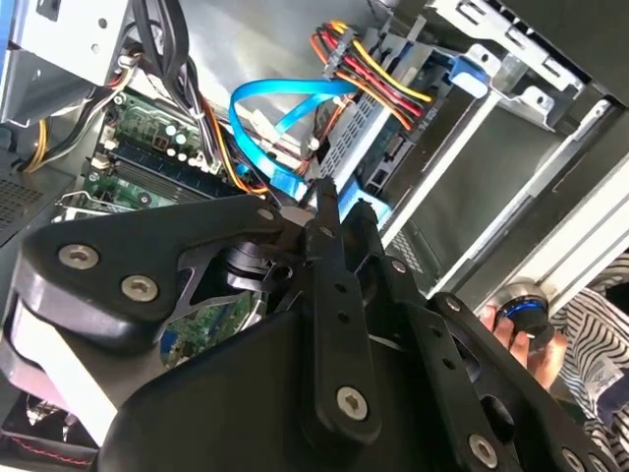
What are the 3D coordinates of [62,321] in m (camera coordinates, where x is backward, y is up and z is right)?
(-0.065, -0.015, -0.042)

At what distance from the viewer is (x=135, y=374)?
0.065 m

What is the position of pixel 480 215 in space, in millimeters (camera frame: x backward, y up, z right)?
(-240, 11, 103)

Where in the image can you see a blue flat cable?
(299,113)

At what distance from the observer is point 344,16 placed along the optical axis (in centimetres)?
29.4

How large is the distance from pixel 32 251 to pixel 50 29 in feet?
0.405

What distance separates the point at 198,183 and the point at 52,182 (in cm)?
11.8

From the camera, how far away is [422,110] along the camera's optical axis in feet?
0.576

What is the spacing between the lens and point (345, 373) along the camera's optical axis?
0.224 feet

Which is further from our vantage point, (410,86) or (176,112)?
(176,112)

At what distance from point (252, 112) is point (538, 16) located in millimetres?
224

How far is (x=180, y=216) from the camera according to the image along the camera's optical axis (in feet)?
0.305

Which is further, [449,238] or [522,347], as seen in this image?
[522,347]

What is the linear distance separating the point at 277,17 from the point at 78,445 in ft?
1.161

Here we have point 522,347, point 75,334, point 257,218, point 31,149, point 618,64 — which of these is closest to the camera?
point 75,334

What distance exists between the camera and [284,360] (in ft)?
0.244

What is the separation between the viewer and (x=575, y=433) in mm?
85

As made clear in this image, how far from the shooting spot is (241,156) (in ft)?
0.907
